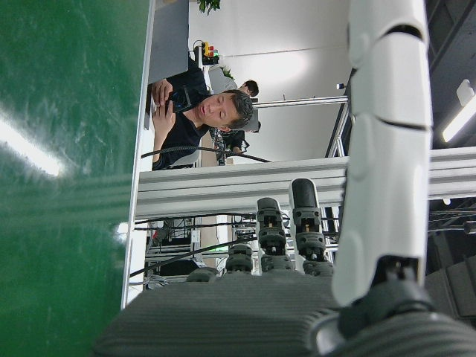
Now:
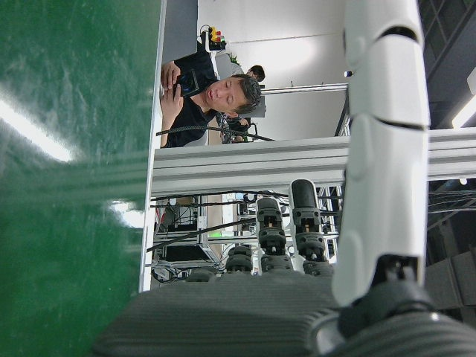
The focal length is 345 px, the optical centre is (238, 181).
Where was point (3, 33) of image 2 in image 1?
out of view
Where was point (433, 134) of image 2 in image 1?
hidden
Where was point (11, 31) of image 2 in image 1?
out of view
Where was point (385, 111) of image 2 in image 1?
moved
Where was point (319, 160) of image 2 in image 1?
hidden
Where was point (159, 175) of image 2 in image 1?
[150, 198]
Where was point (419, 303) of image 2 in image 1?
on the gripper
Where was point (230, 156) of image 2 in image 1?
[220, 178]
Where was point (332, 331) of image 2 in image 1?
on the gripper
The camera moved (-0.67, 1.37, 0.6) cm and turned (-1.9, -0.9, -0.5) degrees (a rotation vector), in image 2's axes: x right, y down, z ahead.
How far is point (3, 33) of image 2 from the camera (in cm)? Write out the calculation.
Same point in image 1: out of view, so can't triangulate
Depth ≈ 11.4 cm
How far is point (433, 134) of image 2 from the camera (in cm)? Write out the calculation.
Same point in image 1: hidden, so can't triangulate
Depth ≈ 46.0 cm
